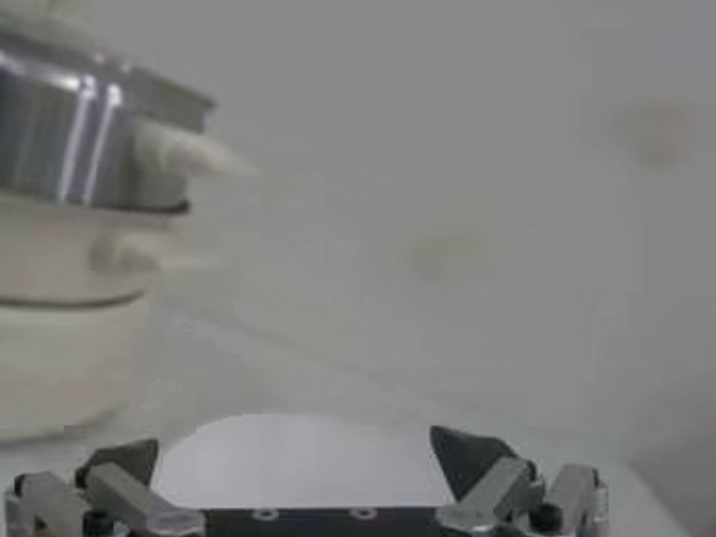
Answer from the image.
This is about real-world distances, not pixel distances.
dist the spot at pixel (620,424) to the spot at pixel (205,5): 62.1 cm.
distance camera to the spot at pixel (120,385): 43.0 cm.
farther one between the spot at pixel (145,91) and the spot at pixel (714,323): The spot at pixel (714,323).
depth to the spot at pixel (205,5): 71.6 cm.
the spot at pixel (161,412) to the spot at pixel (714,323) straight line: 56.0 cm.
